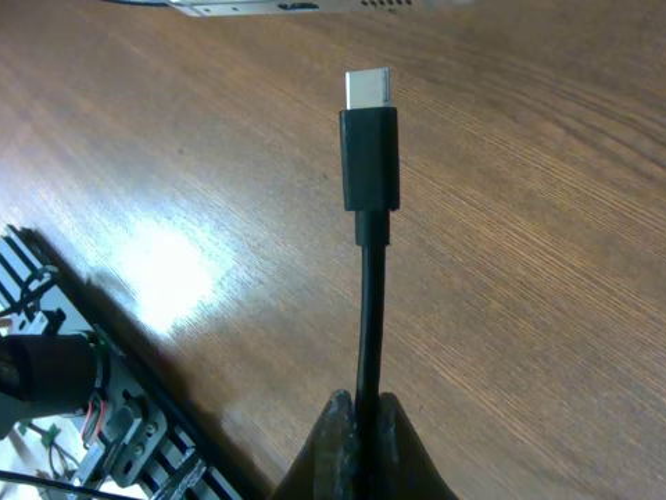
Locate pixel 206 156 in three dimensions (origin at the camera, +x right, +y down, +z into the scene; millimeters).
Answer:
(-113, -84, 414)

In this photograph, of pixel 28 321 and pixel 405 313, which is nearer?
pixel 405 313

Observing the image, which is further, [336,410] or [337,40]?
[337,40]

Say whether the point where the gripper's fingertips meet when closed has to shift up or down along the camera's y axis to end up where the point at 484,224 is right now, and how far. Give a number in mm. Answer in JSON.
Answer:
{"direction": "up", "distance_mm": 52}

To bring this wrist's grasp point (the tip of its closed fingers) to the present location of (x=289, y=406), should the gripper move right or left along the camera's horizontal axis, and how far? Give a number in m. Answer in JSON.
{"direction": "left", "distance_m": 0.039}

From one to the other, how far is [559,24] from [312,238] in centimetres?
23.1

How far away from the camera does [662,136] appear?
256 mm

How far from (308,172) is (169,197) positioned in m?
0.143

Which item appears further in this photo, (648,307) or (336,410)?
(648,307)

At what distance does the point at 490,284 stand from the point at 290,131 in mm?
204

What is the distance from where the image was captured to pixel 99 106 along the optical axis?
19.36 inches

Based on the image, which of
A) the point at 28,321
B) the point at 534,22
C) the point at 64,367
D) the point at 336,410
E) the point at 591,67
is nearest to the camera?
the point at 336,410

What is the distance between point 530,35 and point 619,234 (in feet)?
0.498

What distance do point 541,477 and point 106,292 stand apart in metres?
0.393

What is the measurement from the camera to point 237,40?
0.422m

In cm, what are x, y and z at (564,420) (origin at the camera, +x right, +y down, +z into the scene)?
(13.7, 10.1, 25.5)

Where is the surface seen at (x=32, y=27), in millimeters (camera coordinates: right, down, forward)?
(-361, -269, 572)

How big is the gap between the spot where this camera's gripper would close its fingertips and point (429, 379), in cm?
21.3

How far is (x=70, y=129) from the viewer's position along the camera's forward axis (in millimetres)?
506

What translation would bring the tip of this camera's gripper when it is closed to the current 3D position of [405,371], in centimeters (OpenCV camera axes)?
(4.2, 4.7, 20.7)

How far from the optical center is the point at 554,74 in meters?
0.291

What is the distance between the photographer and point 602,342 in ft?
0.828

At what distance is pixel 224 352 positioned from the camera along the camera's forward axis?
36.9 cm

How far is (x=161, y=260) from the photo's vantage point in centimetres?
41.6

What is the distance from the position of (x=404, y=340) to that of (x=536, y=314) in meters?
0.088

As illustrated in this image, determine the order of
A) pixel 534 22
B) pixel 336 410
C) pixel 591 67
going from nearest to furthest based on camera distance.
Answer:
1. pixel 336 410
2. pixel 591 67
3. pixel 534 22

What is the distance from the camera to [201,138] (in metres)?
0.420
